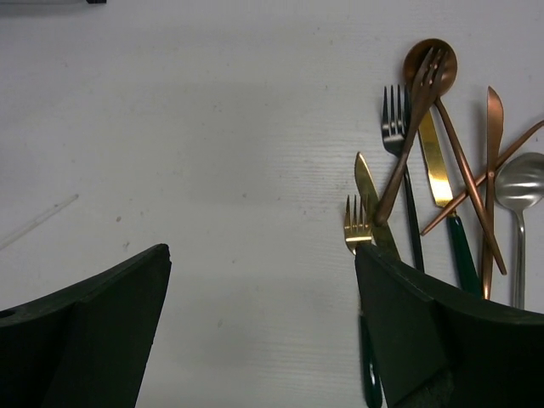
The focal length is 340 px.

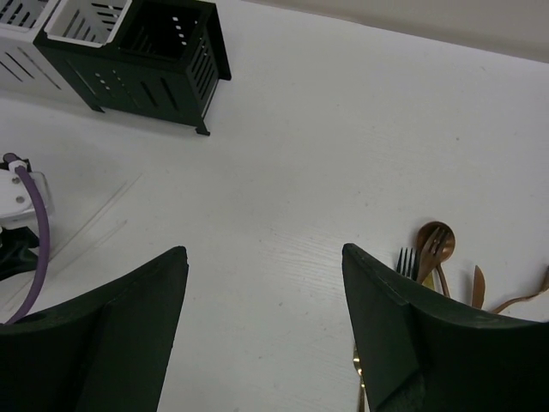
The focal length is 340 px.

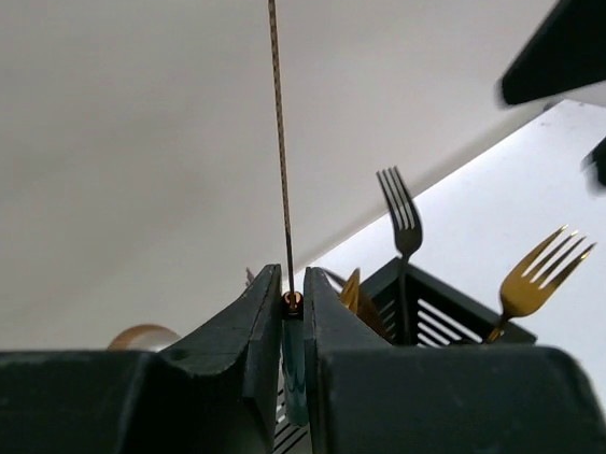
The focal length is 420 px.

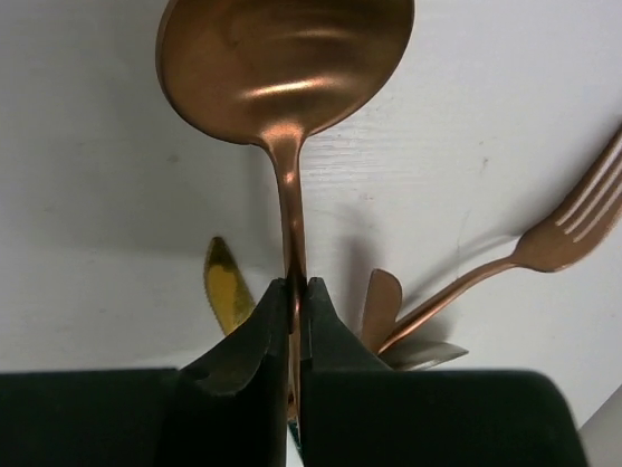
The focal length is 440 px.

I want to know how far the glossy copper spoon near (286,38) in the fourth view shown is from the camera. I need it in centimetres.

Roughly 10.2 cm

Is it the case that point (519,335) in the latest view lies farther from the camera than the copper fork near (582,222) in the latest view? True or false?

True

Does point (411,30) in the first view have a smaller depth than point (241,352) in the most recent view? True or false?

False

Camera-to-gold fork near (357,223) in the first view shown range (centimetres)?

Roughly 30.8 cm

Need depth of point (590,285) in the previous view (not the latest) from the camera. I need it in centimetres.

Roughly 41.6 cm

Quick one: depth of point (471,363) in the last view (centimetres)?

Roughly 23.7 cm

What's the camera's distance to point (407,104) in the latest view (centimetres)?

Roughly 12.7 cm

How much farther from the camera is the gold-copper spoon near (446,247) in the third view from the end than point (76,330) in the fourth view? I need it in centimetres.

25.3 cm

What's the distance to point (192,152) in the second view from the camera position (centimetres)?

Roughly 47.7 cm

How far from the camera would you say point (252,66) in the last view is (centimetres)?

Roughly 10.4 cm

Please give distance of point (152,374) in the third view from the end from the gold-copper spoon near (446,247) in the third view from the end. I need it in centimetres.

Roughly 38.9 cm

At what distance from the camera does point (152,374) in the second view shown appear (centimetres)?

Roughly 10.5 cm

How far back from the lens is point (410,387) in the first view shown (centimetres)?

Roughly 8.9 cm

